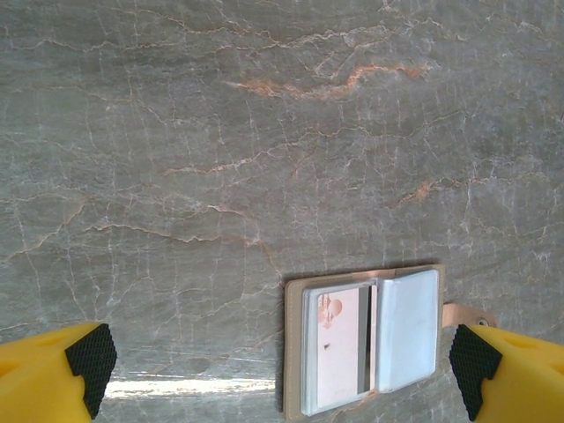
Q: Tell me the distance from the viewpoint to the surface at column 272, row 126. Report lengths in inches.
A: 9.2
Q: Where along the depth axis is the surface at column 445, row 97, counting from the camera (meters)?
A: 0.301
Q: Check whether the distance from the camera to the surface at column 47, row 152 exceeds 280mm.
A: no
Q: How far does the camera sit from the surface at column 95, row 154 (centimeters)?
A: 18.9
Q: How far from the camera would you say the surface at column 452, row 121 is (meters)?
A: 0.307
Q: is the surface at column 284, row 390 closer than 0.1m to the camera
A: no
